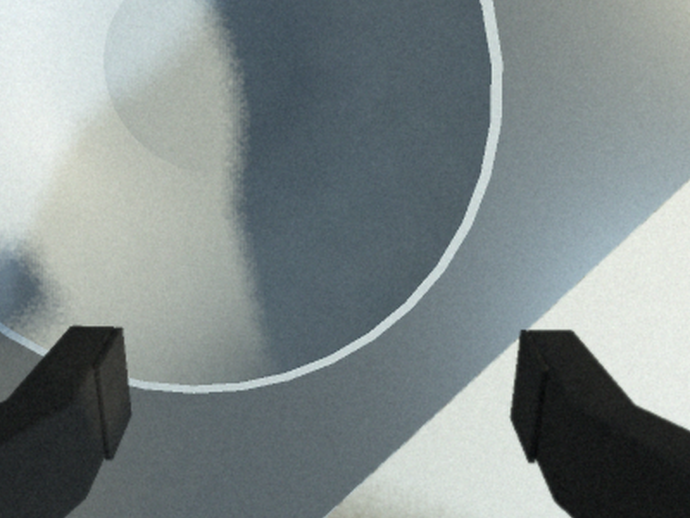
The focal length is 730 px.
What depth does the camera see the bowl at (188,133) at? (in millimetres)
~274mm
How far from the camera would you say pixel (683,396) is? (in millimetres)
~1271mm
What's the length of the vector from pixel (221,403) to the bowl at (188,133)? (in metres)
~0.125m
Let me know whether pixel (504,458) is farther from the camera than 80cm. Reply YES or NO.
YES
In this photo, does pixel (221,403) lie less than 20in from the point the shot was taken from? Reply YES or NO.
YES
